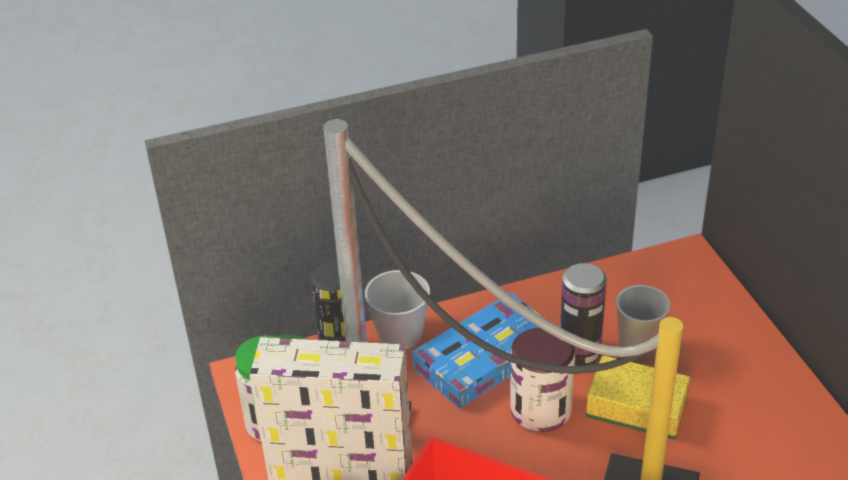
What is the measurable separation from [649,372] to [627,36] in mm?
528

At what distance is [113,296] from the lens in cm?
284.3

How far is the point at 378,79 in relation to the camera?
11.406 ft

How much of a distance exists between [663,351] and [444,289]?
72.0cm

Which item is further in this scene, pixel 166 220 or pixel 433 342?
pixel 166 220

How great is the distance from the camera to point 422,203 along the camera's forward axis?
6.070 feet

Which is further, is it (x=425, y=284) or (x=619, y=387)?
(x=425, y=284)

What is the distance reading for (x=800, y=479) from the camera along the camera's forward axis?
1.45 meters

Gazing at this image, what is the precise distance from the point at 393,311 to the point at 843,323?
0.56m

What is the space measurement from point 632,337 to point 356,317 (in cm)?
36.8

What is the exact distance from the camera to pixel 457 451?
140.3 centimetres

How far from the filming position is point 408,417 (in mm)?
1412

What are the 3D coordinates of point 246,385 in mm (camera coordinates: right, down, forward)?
(-204, 167, 1451)

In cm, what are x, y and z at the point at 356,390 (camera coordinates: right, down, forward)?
(-7.1, 15.7, 132.1)

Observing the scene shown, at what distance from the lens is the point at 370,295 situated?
1614 mm

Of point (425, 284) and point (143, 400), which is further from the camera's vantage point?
point (143, 400)

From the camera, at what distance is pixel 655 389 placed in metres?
1.33

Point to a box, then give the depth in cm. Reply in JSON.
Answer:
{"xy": [332, 409], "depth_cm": 134.5}
